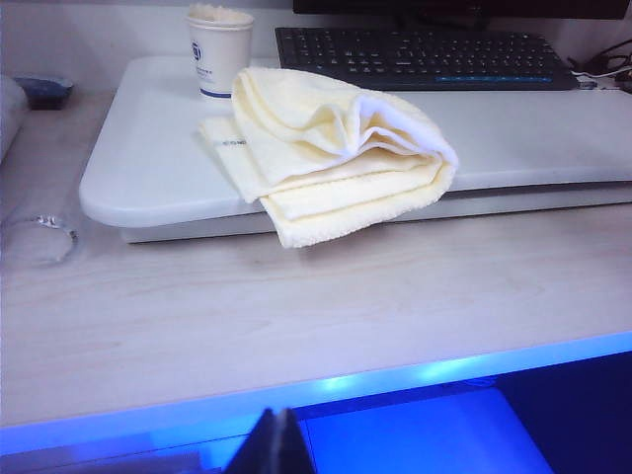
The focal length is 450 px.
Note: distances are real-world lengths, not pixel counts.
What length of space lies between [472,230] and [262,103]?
0.231 m

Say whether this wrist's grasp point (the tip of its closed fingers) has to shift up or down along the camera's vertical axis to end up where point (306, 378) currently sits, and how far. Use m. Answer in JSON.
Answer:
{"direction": "down", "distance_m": 0.049}

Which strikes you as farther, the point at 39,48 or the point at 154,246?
the point at 39,48

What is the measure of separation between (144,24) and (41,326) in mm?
507

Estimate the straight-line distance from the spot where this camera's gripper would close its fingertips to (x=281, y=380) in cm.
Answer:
18.7

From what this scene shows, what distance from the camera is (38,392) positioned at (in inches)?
10.02

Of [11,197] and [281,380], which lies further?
[11,197]

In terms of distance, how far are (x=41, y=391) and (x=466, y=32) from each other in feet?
2.304

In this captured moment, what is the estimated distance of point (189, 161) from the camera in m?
0.382

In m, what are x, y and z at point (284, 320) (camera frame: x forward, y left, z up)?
(0.315, 0.028, -0.058)

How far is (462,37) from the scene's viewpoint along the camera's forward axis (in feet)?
2.232

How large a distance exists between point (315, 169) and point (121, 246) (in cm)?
17.1

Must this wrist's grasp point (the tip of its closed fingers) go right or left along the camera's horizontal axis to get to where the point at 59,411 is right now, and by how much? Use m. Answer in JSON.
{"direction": "left", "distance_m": 0.136}

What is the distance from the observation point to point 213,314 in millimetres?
314

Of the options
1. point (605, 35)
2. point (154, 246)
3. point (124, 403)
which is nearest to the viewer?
point (124, 403)

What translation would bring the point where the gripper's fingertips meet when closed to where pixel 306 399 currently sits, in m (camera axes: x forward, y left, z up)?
(0.184, 0.002, -0.062)

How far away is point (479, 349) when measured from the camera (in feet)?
1.015

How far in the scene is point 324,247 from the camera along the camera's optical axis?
39.0 cm

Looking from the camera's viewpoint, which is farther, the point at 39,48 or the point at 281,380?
the point at 39,48

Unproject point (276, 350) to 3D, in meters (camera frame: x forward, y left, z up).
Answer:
(0.294, 0.032, -0.073)

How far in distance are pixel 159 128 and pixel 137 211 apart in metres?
0.141

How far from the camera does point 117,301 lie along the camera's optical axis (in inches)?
12.49

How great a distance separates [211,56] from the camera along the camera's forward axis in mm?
473

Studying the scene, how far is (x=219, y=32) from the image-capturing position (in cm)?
45.8

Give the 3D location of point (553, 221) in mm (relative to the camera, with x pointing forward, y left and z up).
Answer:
(457, -232, 17)

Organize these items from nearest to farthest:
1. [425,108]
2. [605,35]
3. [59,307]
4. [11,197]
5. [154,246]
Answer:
[59,307] → [154,246] → [11,197] → [425,108] → [605,35]

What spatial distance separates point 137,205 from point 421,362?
22.6 cm
